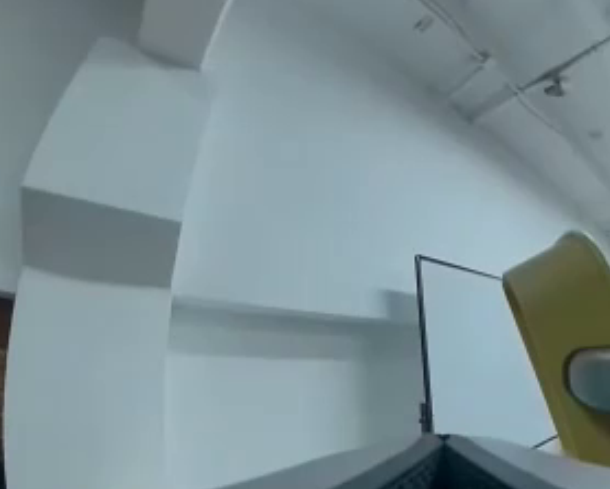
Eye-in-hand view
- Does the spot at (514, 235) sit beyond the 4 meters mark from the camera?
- No
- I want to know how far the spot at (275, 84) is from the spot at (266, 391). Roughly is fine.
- 1.2 meters
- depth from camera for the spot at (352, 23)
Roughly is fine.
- 1.7 meters
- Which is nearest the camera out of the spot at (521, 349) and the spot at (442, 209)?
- The spot at (521, 349)
